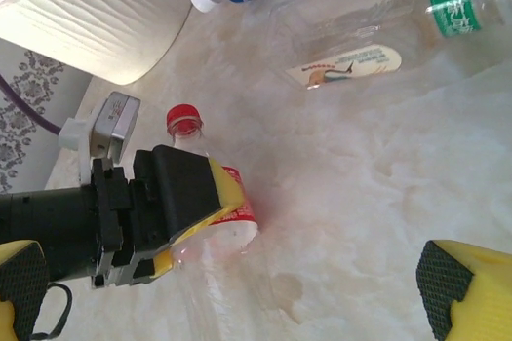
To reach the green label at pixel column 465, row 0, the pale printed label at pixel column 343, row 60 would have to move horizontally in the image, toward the right.
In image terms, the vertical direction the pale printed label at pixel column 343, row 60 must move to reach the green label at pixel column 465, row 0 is up.
